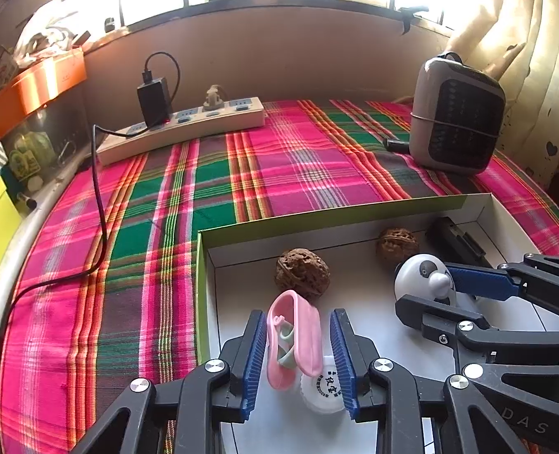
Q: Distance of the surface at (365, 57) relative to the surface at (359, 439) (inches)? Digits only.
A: 23.2
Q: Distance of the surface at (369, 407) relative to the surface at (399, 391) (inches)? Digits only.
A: 0.4
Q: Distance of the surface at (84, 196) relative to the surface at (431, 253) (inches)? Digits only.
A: 15.0
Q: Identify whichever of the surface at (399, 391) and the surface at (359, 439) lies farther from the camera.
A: surface at (359, 439)
